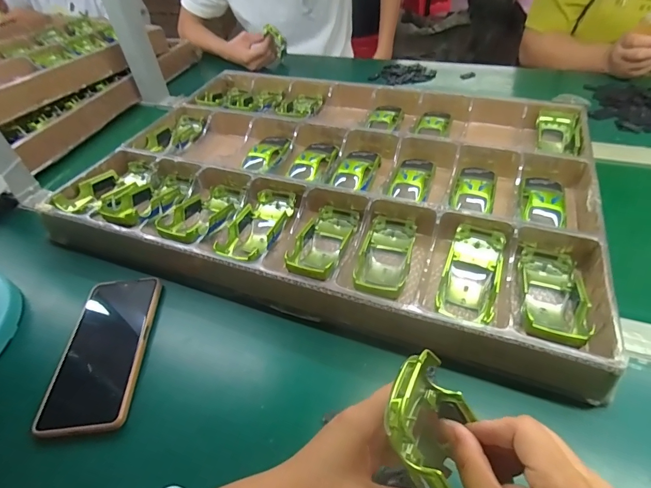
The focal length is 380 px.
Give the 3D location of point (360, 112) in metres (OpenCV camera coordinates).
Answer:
(0.067, -0.251, 0.719)

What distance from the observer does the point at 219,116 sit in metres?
0.626

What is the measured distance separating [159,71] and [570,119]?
2.499 ft

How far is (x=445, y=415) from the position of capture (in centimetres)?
22.9

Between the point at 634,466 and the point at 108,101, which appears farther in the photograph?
the point at 108,101

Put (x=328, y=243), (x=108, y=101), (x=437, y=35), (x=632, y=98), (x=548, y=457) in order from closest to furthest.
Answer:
(x=548, y=457), (x=328, y=243), (x=632, y=98), (x=108, y=101), (x=437, y=35)

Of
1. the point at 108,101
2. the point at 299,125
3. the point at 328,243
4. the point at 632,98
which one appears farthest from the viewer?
the point at 108,101

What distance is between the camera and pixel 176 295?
0.442m

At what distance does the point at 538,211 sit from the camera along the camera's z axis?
447 millimetres

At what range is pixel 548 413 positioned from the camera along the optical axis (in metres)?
0.326

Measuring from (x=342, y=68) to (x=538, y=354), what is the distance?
909 mm

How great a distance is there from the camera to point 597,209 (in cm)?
41.6

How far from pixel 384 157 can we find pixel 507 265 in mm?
261

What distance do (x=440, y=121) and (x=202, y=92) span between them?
1.404 feet

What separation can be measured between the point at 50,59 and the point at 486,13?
2001mm

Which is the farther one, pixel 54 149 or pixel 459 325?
pixel 54 149

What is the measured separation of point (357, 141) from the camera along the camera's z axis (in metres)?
0.580

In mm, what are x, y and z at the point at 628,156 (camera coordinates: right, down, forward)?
(453, -130, 562)

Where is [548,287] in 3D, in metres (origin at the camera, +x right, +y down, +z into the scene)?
(0.233, 0.046, 0.393)

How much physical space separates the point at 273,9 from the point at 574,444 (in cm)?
103.2

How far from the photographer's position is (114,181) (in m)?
0.552

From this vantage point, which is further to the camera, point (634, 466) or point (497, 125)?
point (497, 125)

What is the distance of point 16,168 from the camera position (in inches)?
21.14
